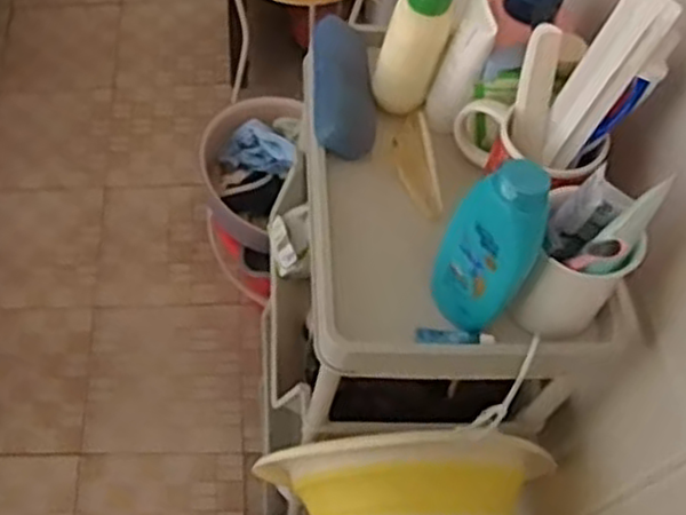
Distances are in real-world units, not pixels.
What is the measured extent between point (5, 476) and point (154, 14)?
4.048ft

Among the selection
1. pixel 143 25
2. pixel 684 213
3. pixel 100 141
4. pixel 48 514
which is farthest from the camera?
pixel 143 25

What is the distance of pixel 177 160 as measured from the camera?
1.788 m

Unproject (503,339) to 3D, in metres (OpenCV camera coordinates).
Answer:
(0.118, 0.061, 0.645)

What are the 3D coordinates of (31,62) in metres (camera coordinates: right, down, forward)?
(-0.822, -0.512, 1.914)

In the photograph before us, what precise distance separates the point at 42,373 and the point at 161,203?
0.461 metres

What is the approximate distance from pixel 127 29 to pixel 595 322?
1672mm

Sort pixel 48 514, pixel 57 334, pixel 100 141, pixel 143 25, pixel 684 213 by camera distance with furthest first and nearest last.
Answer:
1. pixel 143 25
2. pixel 100 141
3. pixel 57 334
4. pixel 48 514
5. pixel 684 213

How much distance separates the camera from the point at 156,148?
180.4 cm

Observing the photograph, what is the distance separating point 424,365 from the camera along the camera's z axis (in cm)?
63.5

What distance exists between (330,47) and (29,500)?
1.089 meters

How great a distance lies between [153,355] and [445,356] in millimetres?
1043

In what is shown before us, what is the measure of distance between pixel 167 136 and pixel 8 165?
384mm

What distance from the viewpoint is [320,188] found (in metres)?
0.695

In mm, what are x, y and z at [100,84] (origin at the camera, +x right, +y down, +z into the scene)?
(-624, -441, 1891)

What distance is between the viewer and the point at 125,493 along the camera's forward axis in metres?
1.412

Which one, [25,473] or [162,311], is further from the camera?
[162,311]

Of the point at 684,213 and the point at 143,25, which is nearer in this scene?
the point at 684,213

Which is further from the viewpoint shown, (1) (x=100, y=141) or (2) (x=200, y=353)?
(1) (x=100, y=141)

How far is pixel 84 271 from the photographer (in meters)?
1.633

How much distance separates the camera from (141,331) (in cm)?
158.3

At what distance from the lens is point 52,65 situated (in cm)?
190.5

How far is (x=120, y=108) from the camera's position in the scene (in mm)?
1856
